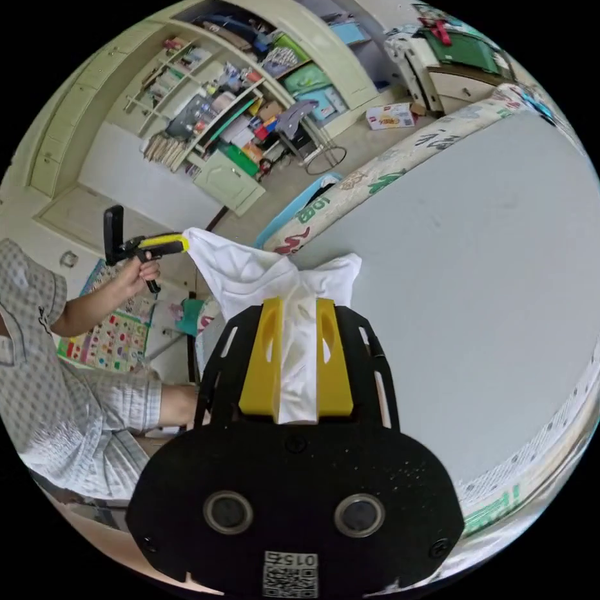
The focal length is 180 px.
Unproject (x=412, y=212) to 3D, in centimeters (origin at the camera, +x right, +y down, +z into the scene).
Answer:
(16.5, -12.9, 22.0)

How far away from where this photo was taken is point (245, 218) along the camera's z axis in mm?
1648

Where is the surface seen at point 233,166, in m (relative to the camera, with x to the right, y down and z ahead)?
(-0.583, -1.185, 1.292)

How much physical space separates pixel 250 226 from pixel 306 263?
144.4cm

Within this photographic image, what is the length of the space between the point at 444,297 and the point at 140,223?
2835 mm

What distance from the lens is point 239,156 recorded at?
52.71 inches

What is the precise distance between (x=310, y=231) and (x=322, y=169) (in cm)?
122.5

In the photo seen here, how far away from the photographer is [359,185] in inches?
12.58

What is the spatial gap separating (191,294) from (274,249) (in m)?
1.740

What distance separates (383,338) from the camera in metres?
0.186

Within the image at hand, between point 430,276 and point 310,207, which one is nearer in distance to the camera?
point 430,276

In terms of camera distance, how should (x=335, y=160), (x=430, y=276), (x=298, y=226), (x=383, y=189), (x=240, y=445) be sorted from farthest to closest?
(x=335, y=160), (x=298, y=226), (x=383, y=189), (x=430, y=276), (x=240, y=445)

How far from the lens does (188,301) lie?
1274mm

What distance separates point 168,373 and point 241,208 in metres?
1.646

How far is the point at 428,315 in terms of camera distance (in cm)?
16.7

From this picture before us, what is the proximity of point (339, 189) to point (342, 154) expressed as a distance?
1195 mm

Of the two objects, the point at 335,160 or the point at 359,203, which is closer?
the point at 359,203

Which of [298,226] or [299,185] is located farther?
[299,185]

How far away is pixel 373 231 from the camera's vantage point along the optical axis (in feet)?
0.814

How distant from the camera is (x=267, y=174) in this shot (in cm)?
175.8

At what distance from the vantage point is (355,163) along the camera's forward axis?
100.7 cm

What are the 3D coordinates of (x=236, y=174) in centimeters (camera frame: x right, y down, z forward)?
(-57.3, -114.1, 135.6)

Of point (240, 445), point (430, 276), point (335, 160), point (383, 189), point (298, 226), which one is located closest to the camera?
point (240, 445)
